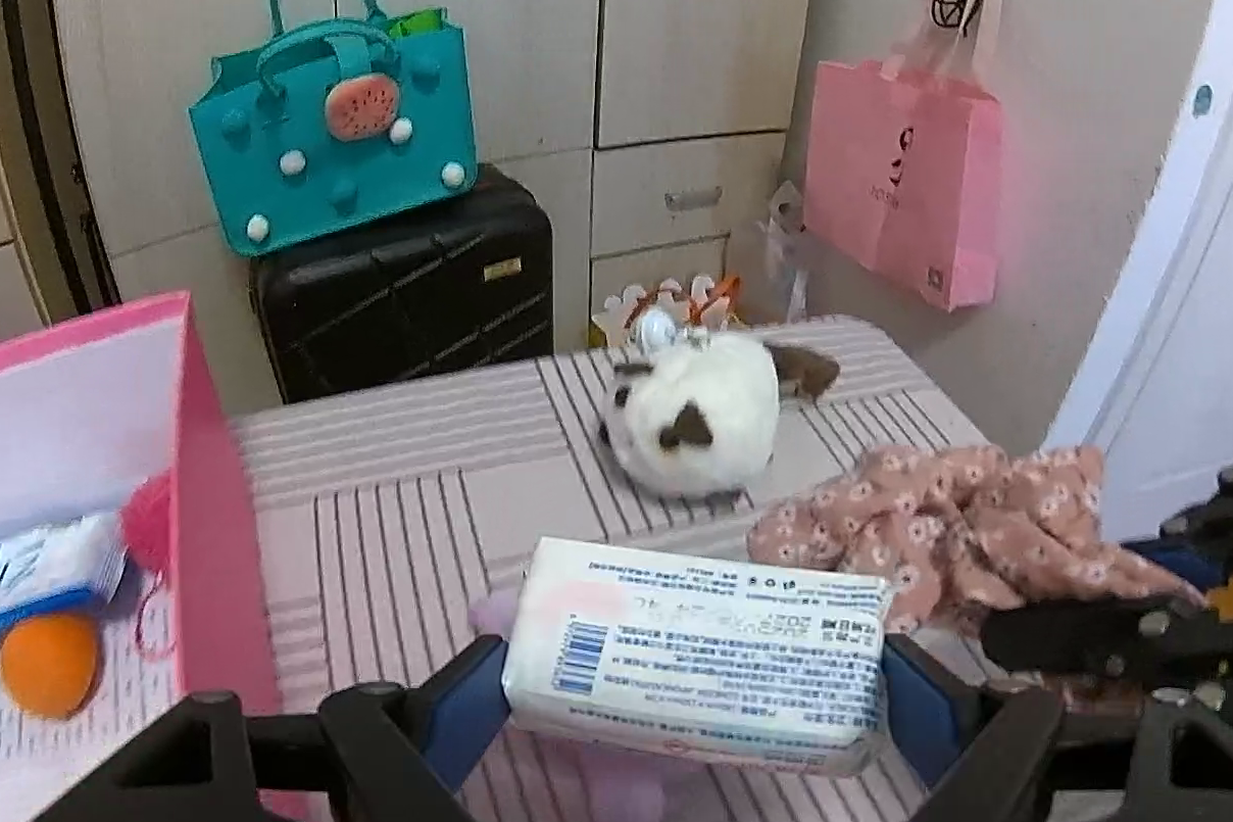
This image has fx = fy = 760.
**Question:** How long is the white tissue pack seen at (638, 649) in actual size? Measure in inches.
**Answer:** 2.9

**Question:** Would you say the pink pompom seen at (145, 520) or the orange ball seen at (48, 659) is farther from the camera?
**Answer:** pink pompom

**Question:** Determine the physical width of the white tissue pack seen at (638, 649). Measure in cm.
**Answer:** 4.1

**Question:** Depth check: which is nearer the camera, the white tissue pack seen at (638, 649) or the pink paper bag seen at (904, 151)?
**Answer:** white tissue pack

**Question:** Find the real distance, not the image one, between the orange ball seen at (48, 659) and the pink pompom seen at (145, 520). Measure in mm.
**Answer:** 76

